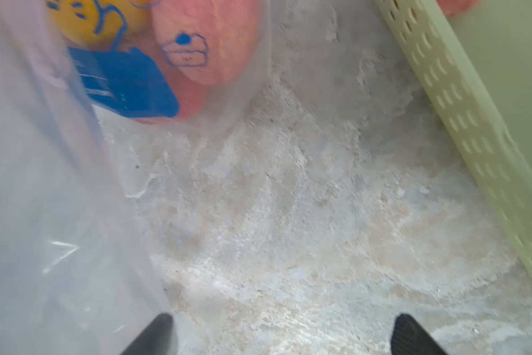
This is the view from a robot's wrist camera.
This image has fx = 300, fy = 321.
Prompt: Should you shift left or right to be lined up with the basket located at 459,98?
A: left
B: right
Response: B

Prompt: How far does the hand have to reach forward to get level with the basket located at 459,98?
A: 6in
B: 4in
C: 2in
D: 1in
Response: B

